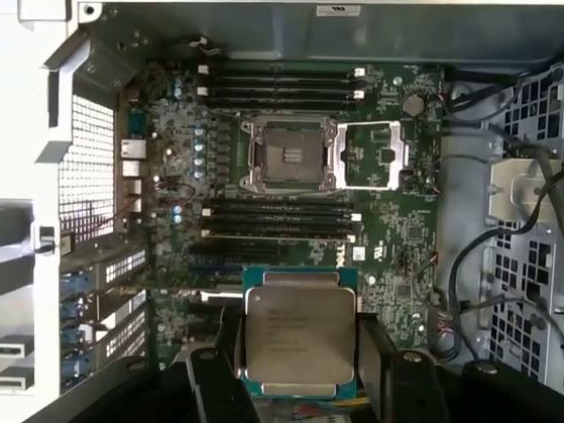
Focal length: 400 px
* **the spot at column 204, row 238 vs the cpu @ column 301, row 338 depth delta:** 239 millimetres
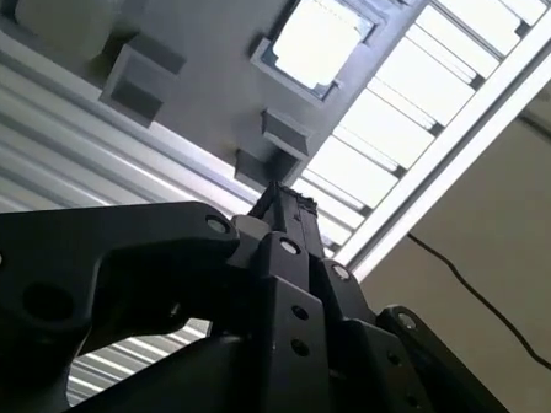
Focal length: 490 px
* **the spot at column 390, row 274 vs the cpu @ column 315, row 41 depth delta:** 1137 millimetres
